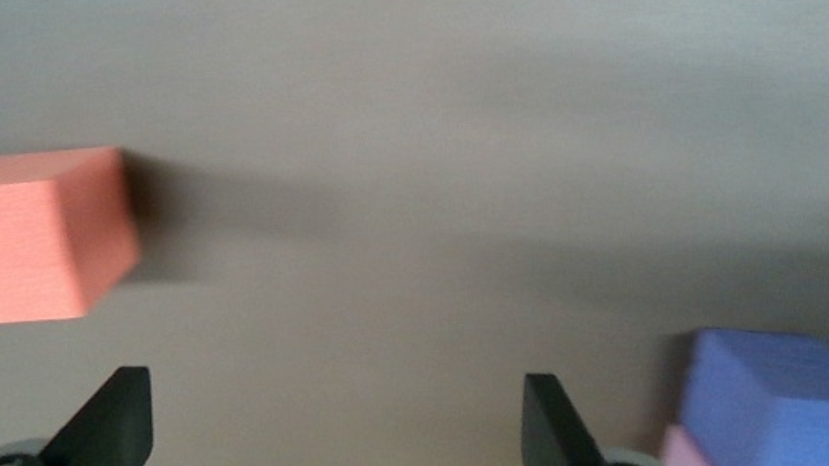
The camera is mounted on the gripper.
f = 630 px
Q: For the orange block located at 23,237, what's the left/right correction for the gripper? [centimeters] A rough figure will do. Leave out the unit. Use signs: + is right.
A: -13
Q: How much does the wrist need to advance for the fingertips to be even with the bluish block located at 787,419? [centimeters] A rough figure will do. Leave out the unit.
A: 10
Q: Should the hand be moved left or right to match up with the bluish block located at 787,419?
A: right
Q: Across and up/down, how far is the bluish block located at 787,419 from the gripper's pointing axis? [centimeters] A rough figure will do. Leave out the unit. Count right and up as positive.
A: 19, -5
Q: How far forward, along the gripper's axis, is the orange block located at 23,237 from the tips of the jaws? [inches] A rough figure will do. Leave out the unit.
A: 4
